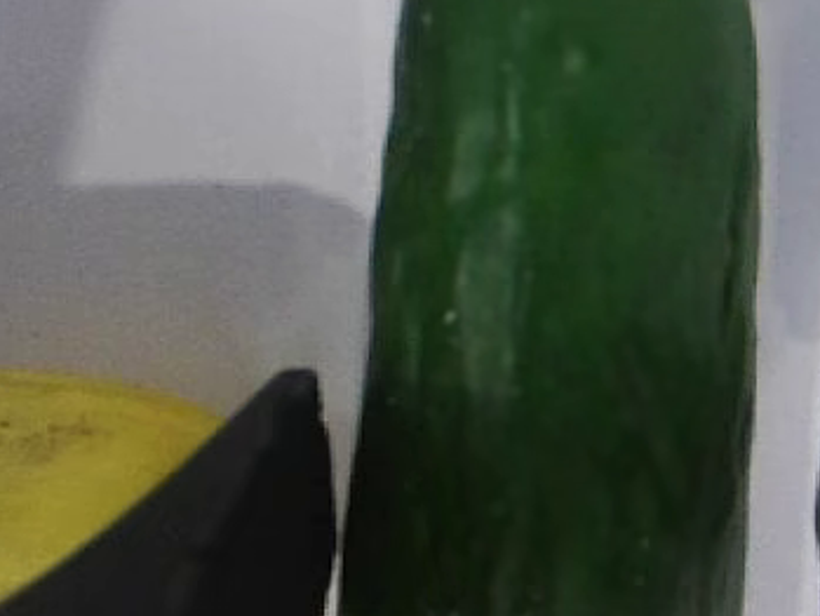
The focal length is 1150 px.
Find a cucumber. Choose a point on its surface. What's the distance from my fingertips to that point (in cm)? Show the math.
Where the fingertips would meet: pixel (567, 445), depth ≈ 12.1 cm
Cucumber: pixel (555, 271), depth ≈ 10.1 cm
Ahead = object depth − fingertip depth = 10.1 − 12.1 = -2.0 cm
Right of the fingertips ≈ -0.1 cm
Down from the fingertips ≈ -1.9 cm
Total distance = √(ahead² + right² + down²) = √((-2.0)² + (-0.1)² + (-1.9)²) = 2.8 cm
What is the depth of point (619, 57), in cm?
10.3
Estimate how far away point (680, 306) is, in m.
0.106
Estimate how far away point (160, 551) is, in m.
0.083
